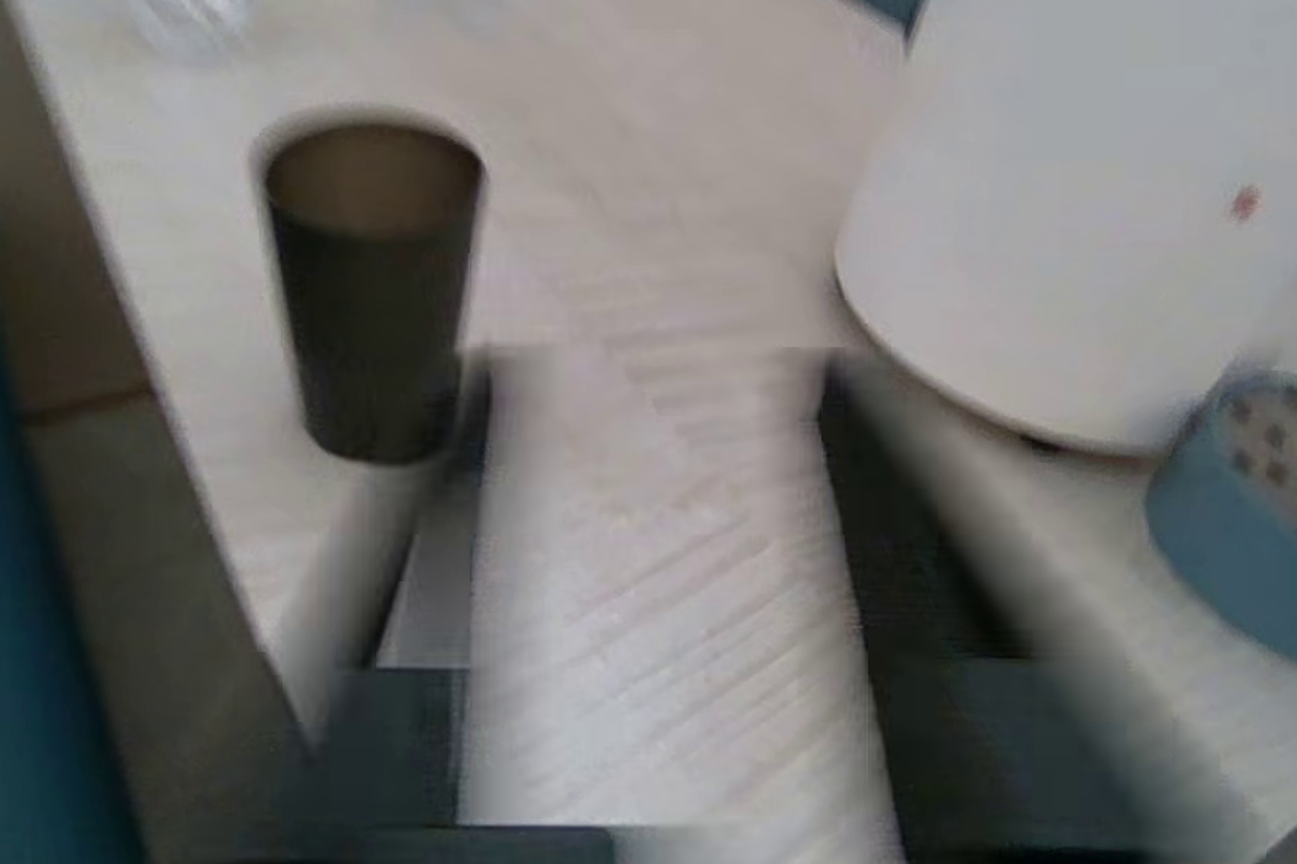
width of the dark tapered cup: 6 centimeters
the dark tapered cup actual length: 13 centimeters
